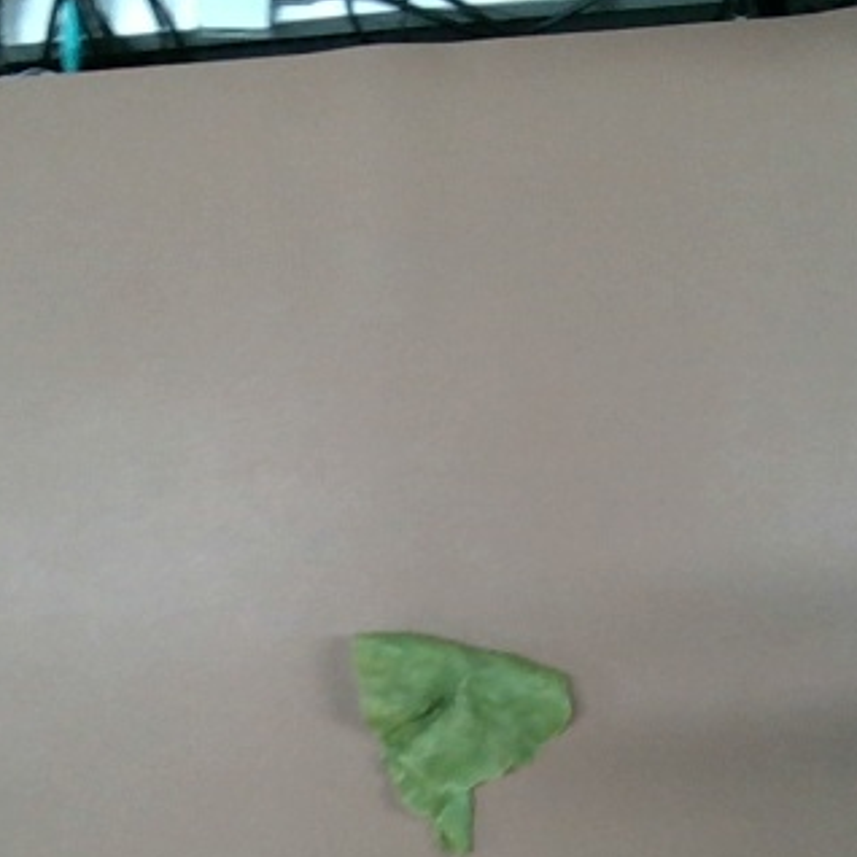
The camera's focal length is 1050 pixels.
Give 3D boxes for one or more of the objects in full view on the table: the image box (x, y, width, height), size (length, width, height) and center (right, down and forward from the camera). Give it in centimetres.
1. green cloth: [353, 633, 221, 221], [10.4, 10.2, 1.7], [0.7, 14.1, 51.3] cm

